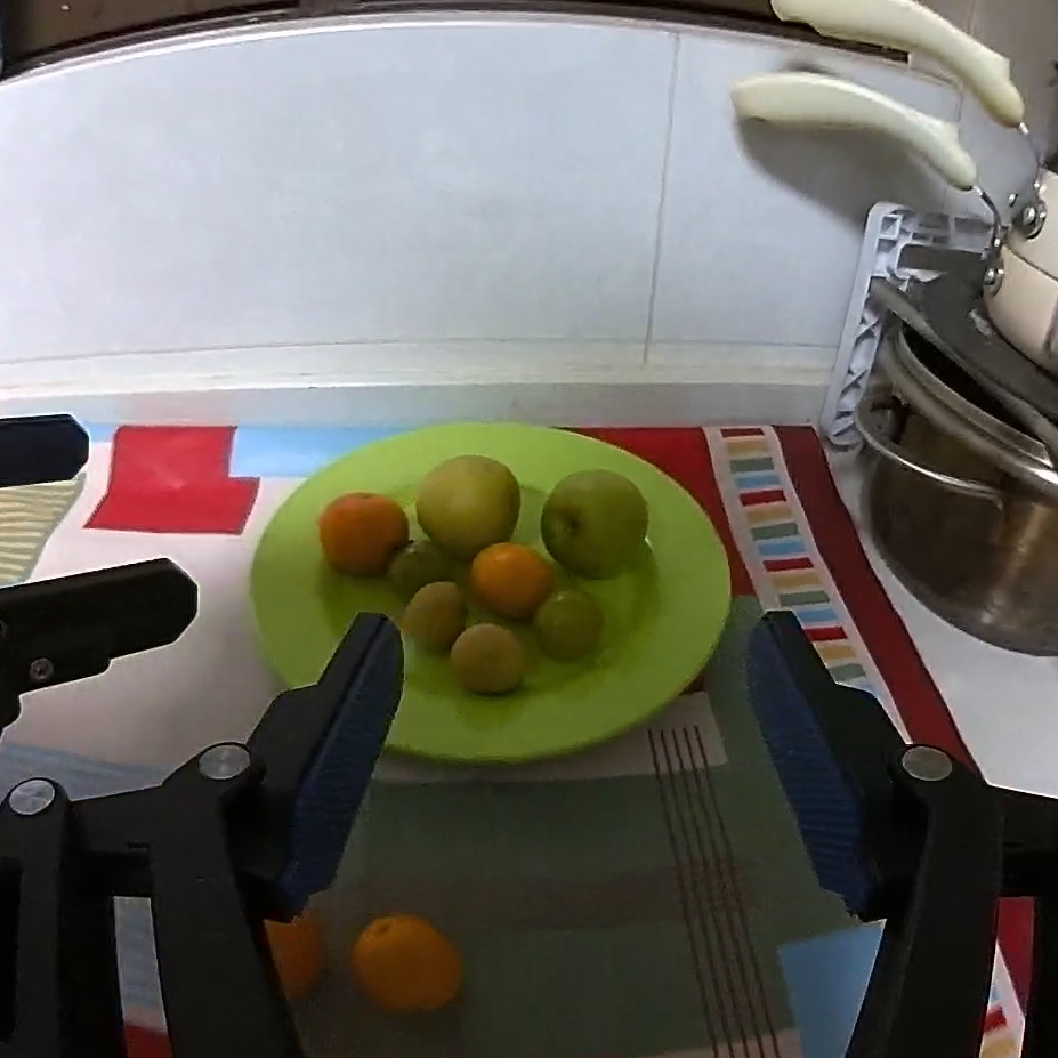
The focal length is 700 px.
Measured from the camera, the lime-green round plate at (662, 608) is 303 mm away.
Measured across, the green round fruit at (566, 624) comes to 28 mm.
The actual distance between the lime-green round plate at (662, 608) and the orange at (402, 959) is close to 188 mm.
